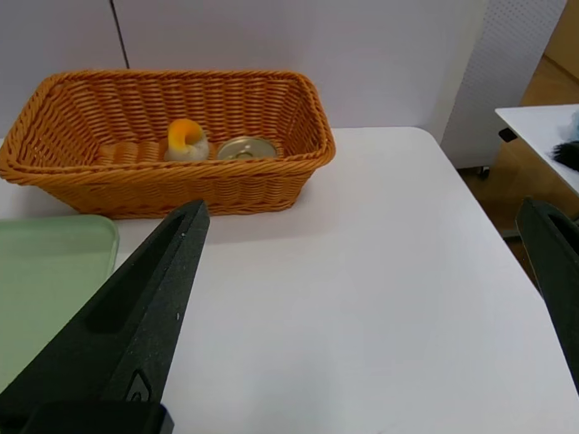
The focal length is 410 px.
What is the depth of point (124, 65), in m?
0.47
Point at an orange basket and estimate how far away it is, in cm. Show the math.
Location: (161, 188)
Opposite edges: (2, 144), (334, 144)
Size in the image = 334 - 2 = 332 px
Physical size: about 29.4 cm
Distance = focal length * physical size / size in the image = 410 * 29.4 / 332 = 36.3 cm
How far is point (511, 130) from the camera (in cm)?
116.9
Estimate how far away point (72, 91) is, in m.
0.45
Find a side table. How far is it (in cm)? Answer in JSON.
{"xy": [548, 126], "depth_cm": 117.4}
